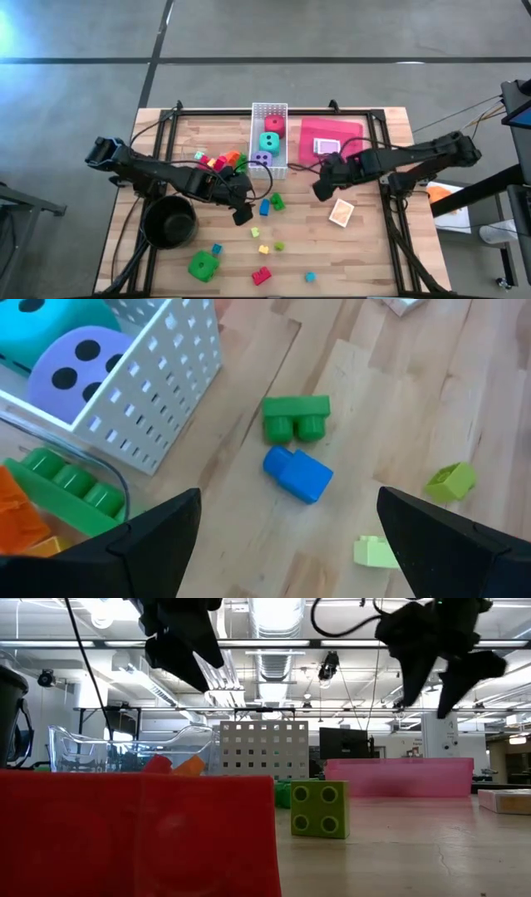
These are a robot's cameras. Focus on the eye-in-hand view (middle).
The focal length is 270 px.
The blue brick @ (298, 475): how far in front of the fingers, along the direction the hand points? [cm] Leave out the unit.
11.4
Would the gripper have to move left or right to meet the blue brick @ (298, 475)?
right
